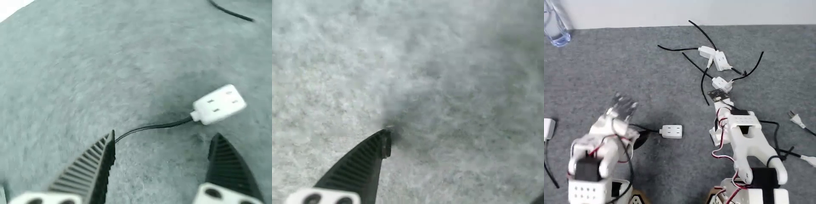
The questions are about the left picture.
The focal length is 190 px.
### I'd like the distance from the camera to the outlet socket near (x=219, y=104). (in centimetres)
22 cm

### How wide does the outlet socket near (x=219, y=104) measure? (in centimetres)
3 cm

